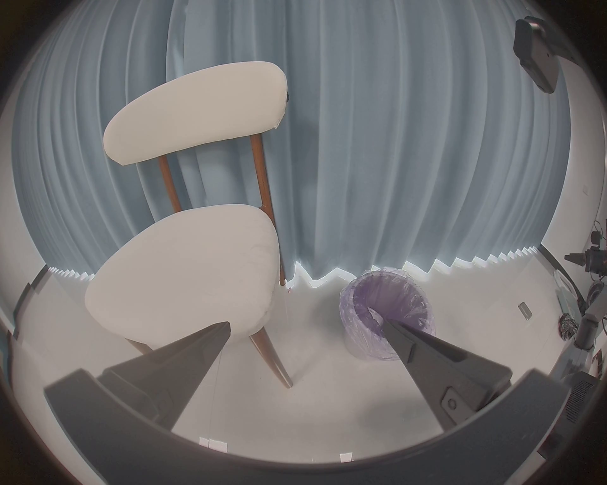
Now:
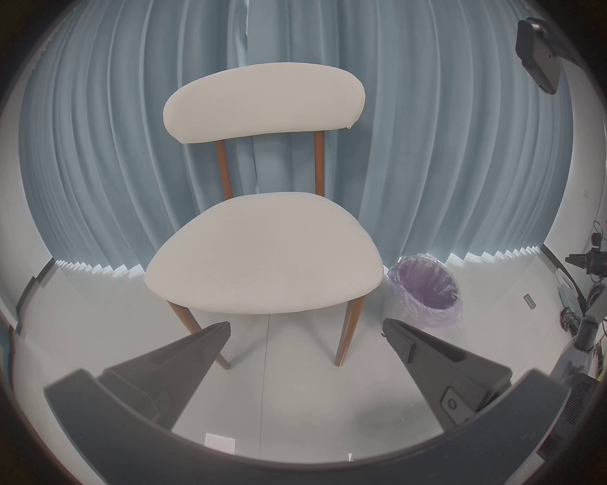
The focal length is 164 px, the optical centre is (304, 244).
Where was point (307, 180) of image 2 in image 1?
[256, 189]
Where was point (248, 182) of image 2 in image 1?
[196, 195]
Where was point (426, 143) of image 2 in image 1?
[390, 137]
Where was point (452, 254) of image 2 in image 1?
[438, 260]
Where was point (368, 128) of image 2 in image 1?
[315, 126]
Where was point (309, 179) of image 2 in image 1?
[256, 188]
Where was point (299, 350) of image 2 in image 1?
[250, 367]
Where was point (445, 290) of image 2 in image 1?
[412, 313]
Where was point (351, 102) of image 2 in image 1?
[270, 97]
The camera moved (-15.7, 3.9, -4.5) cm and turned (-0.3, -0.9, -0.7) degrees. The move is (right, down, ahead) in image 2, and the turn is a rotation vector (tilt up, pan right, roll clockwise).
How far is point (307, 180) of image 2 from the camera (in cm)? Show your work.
Same point in image 1: (256, 189)
Lens distortion: small
Corrected for the turn = (256, 189) rotated by (0.3, 0.9, 0.7) degrees = (259, 188)
Disparity in x = 259 - 307 = -48 px
Pixels from centre = 259 - 304 = -45 px
Depth = (focal length × move right - pixels from centre × move ahead) / disparity = (164 × (-15.7) - (-45) × (-4.5)) / (-48) = (-2574.8 - 202.5) / (-48) = -2777.3 / (-48) = 57.9 cm
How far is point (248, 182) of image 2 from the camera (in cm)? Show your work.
Same point in image 1: (196, 195)
Lens distortion: too large to triangulate
Depth ≈ 51.0 cm
